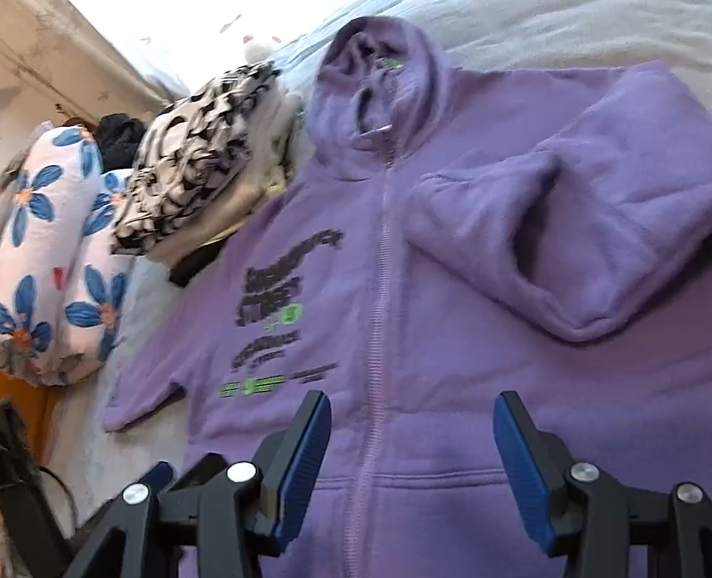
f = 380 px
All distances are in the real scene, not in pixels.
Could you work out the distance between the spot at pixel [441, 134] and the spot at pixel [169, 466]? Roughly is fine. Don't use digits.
Thirty-seven centimetres
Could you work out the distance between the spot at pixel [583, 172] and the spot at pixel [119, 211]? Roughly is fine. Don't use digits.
Sixty centimetres
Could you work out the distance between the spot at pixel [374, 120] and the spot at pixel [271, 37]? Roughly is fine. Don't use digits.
One hundred eight centimetres
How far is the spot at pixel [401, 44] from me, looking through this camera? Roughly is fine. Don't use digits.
Forty-three centimetres
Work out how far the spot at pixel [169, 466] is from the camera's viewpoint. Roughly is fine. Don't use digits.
Twenty-five centimetres
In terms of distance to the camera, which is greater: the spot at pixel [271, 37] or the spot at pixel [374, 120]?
The spot at pixel [271, 37]
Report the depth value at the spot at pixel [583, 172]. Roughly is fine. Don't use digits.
Twenty-one centimetres
